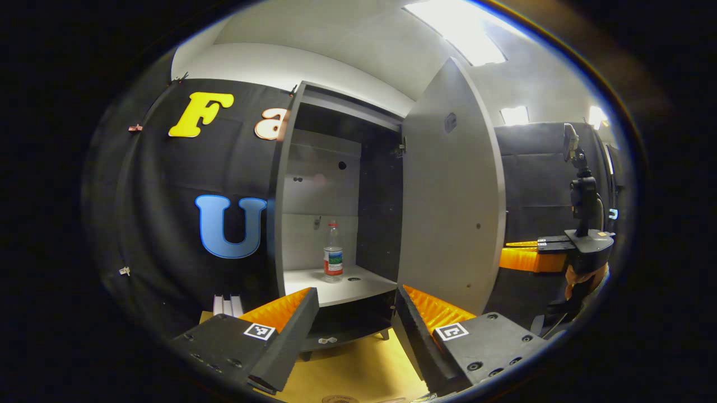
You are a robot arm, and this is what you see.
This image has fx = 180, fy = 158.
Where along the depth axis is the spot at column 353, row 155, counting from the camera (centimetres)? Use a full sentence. The estimated depth of the spot at column 353, row 155 from the camera is 74.5 centimetres.
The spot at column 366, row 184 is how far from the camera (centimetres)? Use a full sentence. The range from the camera to the spot at column 366, row 184 is 70.3 centimetres.
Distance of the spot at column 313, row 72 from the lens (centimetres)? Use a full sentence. The spot at column 313, row 72 is at a depth of 104.3 centimetres.
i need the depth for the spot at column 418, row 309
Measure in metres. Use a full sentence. The depth of the spot at column 418, row 309 is 0.099 metres.
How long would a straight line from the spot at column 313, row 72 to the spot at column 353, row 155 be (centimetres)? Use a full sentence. Going straight from the spot at column 313, row 72 to the spot at column 353, row 155 covers 107.4 centimetres.
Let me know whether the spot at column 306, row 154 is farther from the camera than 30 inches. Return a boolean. false
